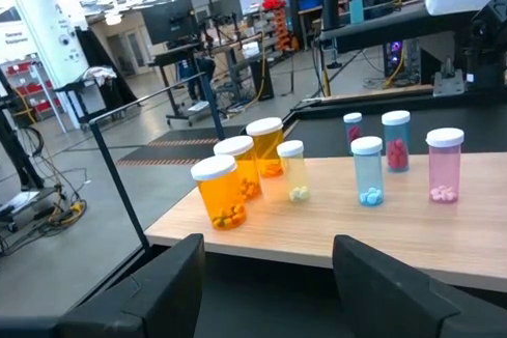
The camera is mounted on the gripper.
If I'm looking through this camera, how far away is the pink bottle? Roughly 10.5 inches.
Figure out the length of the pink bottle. Roughly 2.5 inches.
